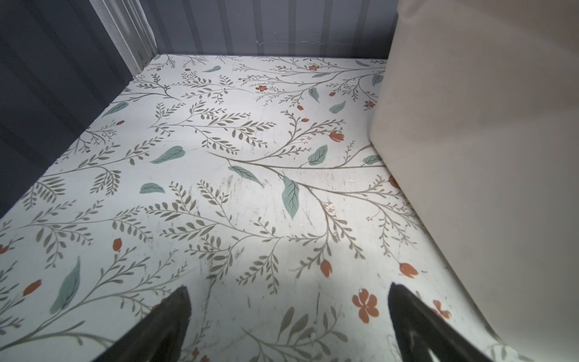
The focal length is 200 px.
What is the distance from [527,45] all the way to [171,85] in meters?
0.334

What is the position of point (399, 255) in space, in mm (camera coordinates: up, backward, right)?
(-50, -147, 79)

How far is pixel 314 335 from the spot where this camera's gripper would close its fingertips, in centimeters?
4.6

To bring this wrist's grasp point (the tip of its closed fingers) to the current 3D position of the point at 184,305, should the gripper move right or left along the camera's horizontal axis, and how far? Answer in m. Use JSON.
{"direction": "left", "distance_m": 0.046}

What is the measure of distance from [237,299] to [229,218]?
0.184 feet

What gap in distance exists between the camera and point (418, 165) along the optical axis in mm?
148

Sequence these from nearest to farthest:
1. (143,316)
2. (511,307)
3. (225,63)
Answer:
(511,307), (143,316), (225,63)

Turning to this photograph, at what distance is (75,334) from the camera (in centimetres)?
12.1

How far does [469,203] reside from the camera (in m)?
0.116

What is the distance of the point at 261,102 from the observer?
258 millimetres

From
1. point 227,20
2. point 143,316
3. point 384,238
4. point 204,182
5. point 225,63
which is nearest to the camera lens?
point 143,316

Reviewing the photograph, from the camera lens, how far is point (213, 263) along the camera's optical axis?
0.144 m

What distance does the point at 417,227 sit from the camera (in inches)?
6.29

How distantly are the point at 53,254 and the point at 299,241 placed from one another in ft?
0.587

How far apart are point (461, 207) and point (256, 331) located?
14.1 cm

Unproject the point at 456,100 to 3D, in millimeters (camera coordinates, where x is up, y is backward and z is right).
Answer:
(41, -111, 91)

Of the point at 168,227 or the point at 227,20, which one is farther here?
the point at 227,20

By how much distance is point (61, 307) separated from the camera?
0.422 feet

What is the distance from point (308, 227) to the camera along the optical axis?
0.160 meters

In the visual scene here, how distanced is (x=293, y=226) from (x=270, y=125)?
0.389ft

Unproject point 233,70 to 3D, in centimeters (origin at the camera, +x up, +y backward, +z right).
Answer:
(15.5, -30.4, -8.5)

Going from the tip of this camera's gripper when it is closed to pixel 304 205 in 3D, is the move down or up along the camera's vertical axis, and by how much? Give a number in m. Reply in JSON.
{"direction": "up", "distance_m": 0.032}

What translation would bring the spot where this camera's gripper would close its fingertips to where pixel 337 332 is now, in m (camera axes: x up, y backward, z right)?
(-0.033, -0.027, 0.029)

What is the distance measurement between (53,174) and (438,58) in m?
0.321

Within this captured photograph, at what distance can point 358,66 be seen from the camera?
311 millimetres

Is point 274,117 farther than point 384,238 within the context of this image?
Yes

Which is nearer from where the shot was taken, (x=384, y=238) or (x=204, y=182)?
(x=384, y=238)
